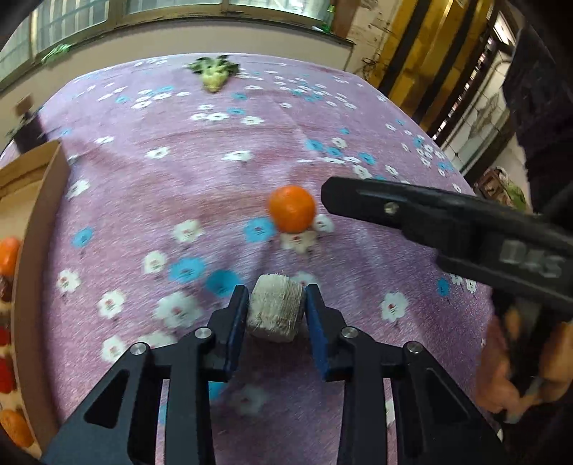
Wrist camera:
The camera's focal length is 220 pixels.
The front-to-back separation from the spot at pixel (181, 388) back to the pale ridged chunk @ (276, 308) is 0.053m.
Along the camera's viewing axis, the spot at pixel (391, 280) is 0.158m out.
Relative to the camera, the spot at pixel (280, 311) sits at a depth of 0.102m.
